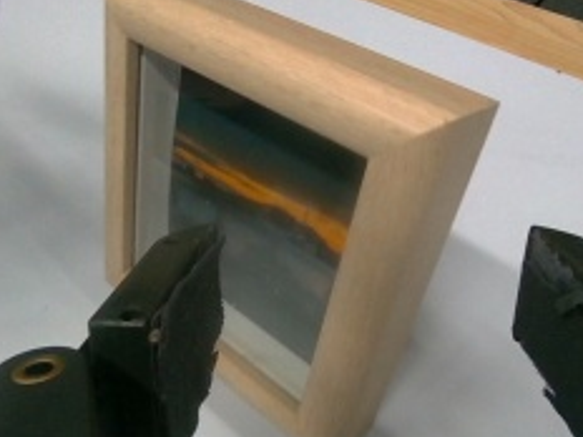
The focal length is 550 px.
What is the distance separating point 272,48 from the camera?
13.5cm

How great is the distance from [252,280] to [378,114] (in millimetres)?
77

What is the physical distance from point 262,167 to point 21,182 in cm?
18.7

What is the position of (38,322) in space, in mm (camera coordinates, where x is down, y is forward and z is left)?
(44, 230, 105)

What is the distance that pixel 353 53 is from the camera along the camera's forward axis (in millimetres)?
124

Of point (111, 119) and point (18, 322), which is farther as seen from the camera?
point (18, 322)

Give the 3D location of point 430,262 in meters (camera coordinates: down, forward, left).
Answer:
(0.012, 0.143, -0.037)

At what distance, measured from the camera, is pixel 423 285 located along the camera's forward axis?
15.1 centimetres

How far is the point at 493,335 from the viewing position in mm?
206

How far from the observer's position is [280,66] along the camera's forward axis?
5.22 inches

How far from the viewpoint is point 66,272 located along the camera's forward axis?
9.75 inches

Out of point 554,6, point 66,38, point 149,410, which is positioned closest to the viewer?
point 149,410

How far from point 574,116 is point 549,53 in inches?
3.73

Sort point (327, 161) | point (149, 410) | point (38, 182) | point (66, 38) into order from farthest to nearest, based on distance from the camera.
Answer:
point (66, 38), point (38, 182), point (327, 161), point (149, 410)

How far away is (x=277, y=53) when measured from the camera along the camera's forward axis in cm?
13.4

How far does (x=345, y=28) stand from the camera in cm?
36.5

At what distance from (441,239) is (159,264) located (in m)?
0.078

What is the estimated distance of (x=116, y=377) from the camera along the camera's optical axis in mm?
71

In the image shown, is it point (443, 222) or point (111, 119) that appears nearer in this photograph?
point (443, 222)

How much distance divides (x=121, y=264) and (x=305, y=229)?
0.091 meters

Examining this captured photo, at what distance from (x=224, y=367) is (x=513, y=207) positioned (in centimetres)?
15.0

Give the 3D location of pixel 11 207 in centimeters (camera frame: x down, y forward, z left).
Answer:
(-0.5, 27.9, 14.0)

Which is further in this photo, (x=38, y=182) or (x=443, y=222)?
(x=38, y=182)
